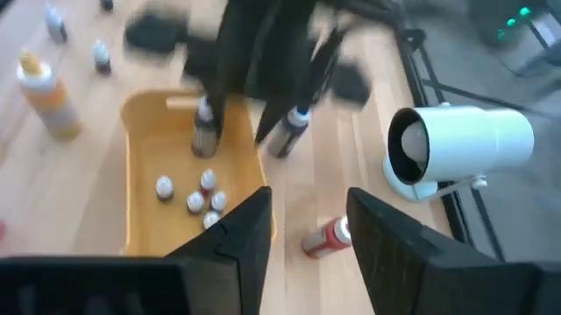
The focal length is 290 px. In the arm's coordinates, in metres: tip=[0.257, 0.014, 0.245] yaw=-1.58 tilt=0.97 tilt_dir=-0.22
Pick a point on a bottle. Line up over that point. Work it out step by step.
Bottle: at (44, 90)
Going straight down, the gripper lands at: (218, 293)
Offset right in the picture ≈ -0.202 m
Offset up in the picture ≈ 0.161 m
Picture right, in the arm's axes = (cos(yaw), sin(yaw)) = (cos(-1.58), sin(-1.58)) = (-0.009, -1.000)
Picture up, in the arm's axes = (-sin(yaw), cos(yaw)) = (1.000, -0.009)
Move = offset right × picture right + offset up × picture up = -0.202 × (-0.009, -1.000) + 0.161 × (1.000, -0.009) = (0.163, 0.201) m
New position = tip + move = (0.257, 0.014) + (0.163, 0.201) = (0.420, 0.215) m
Distance to move = √(0.163² + 0.201²) = 0.259 m
Lined up already (within 0.02 m)? 0.259 ≥ 0.02, so no
